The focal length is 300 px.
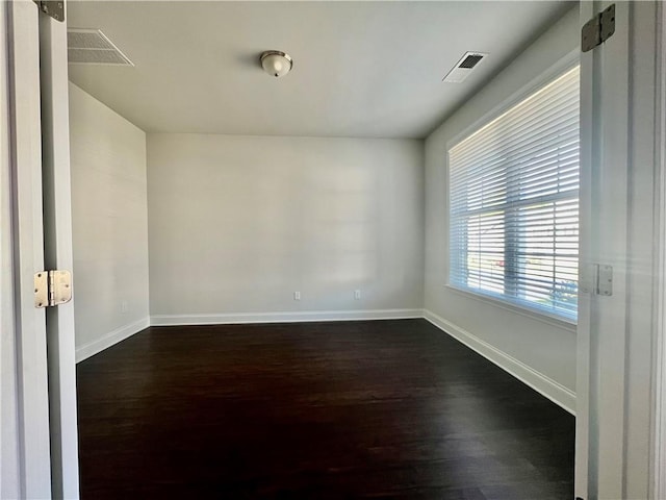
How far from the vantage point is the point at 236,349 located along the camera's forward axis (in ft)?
10.6

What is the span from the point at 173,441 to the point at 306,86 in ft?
9.82

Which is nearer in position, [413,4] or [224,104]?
[413,4]

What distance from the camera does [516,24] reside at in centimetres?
203

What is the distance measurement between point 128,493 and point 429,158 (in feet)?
14.7

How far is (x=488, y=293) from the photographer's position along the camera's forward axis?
2990mm

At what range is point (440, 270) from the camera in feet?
13.1

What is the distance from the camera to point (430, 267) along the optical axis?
4285 millimetres

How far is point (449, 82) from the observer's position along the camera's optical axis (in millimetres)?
2771

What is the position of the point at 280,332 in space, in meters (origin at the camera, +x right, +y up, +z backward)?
(-0.68, -1.06, -3.80)

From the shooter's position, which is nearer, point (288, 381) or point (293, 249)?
point (288, 381)

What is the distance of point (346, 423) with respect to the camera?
6.27 ft

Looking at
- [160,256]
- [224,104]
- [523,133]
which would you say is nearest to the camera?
[523,133]

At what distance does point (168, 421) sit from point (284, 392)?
31.4 inches

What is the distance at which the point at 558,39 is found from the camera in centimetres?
204

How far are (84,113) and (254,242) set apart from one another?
2258 millimetres

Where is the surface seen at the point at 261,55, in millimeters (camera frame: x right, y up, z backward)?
(-567, 1544, -2348)

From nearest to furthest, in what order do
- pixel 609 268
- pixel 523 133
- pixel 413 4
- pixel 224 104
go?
pixel 609 268, pixel 413 4, pixel 523 133, pixel 224 104

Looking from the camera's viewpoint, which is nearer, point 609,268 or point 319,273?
point 609,268

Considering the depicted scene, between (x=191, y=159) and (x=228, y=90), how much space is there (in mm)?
1573

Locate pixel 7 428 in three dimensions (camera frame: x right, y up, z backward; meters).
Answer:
(-0.73, -0.40, -0.66)

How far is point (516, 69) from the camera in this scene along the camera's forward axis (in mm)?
2428

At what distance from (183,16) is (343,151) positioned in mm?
2626
